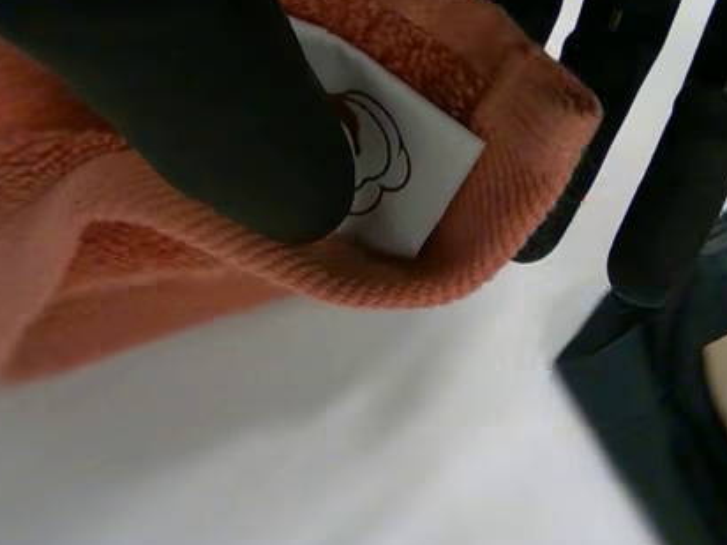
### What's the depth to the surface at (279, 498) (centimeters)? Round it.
22 cm

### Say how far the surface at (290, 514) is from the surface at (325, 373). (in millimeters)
46 mm

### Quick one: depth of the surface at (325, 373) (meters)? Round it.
0.23 m

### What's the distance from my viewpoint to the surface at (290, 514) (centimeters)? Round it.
22 cm

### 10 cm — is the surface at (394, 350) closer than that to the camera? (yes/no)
No

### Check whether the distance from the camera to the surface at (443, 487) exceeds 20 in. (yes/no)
No

